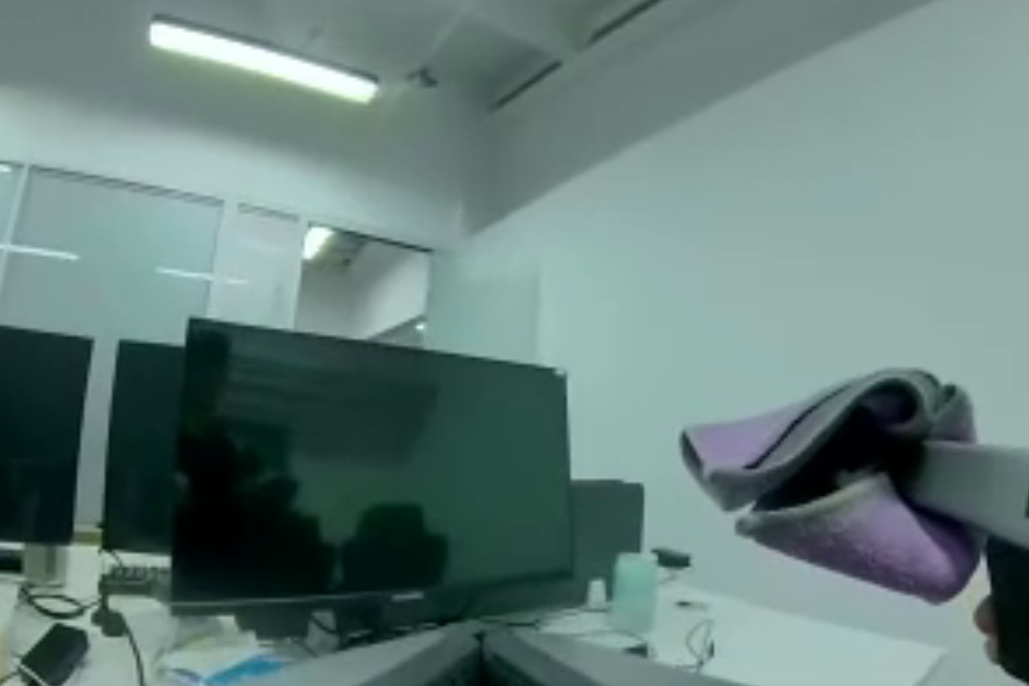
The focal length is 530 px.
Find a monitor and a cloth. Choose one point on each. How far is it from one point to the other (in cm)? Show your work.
Monitor: pixel (334, 467), depth ≈ 70.7 cm
Cloth: pixel (803, 477), depth ≈ 20.2 cm
Difference in the image plane ≈ 34.9 cm
Depth difference = 70.7 - 20.2 = 50.5 cm
Total distance = √(difference in the image plane² + depth difference²) = √(34.9² + 50.5²) = 61.4 cm
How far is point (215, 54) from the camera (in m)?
2.35
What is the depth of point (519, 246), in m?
3.30
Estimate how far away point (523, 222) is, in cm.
330.9
